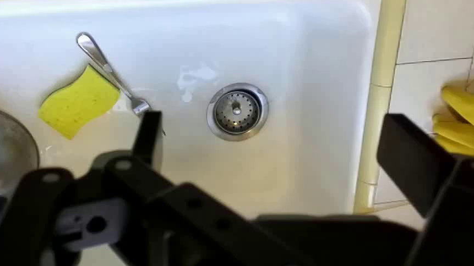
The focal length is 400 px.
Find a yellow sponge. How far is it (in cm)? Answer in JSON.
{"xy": [85, 99], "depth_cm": 63.9}
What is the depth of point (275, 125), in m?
0.732
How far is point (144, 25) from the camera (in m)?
0.626
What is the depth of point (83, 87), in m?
0.633
